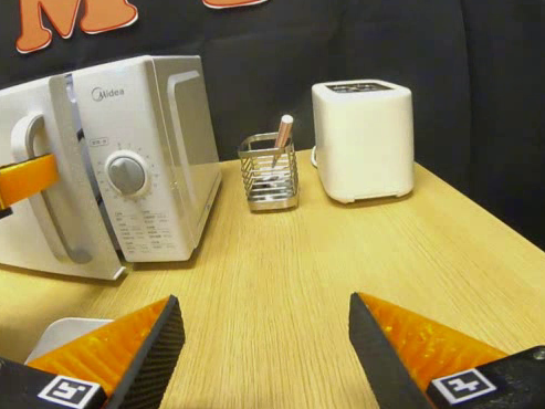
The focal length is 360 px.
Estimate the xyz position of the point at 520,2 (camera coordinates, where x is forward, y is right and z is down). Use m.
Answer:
(0.500, 0.554, -0.457)

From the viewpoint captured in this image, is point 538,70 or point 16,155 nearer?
point 16,155

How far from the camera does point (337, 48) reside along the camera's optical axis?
27.74 inches

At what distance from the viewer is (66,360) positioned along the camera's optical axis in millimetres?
97

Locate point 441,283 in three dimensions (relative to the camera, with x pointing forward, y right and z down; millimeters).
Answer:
(294, 154, 88)

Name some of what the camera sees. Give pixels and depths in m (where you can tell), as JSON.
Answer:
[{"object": "table", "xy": [325, 259], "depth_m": 0.374}, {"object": "wire holder", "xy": [269, 172]}, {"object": "handle", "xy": [27, 149], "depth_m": 0.244}, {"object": "white toaster", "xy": [363, 136], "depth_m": 0.437}]

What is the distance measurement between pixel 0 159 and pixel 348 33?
72.4 cm

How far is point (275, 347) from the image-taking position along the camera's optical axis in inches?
10.28

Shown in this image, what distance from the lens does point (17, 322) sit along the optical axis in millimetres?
282

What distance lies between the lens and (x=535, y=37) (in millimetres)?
512

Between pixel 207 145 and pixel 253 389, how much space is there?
1.326 ft

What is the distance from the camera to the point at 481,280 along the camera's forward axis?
0.279 meters

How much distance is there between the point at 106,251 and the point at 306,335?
21.7 cm

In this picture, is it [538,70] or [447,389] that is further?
[538,70]

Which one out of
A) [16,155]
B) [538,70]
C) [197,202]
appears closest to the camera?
[16,155]

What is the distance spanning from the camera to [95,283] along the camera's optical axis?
36.4cm

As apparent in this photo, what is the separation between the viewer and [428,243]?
1.175 ft

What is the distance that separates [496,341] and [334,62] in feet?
2.303
